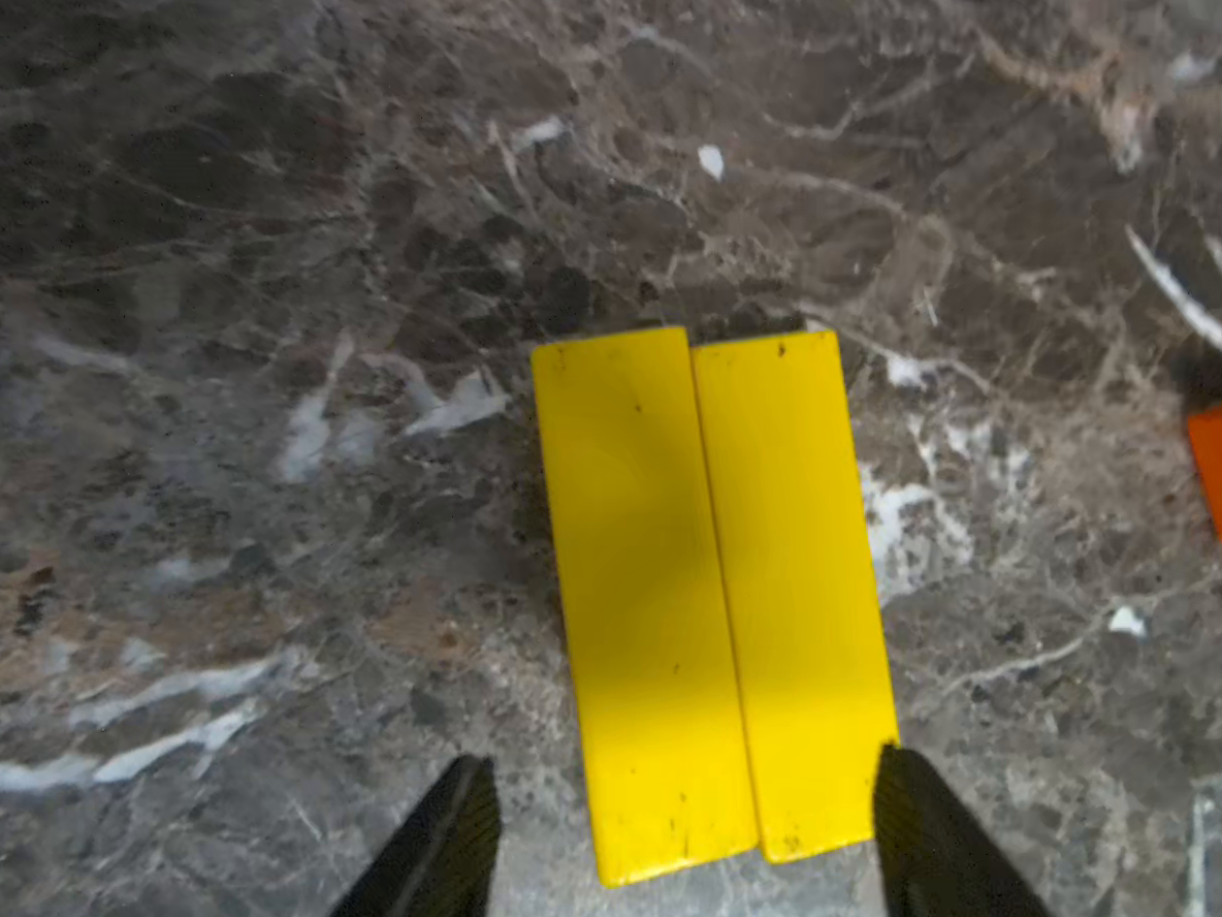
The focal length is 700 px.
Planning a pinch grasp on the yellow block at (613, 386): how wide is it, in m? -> 0.029 metres
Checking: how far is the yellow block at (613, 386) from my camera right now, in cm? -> 12.9 centimetres
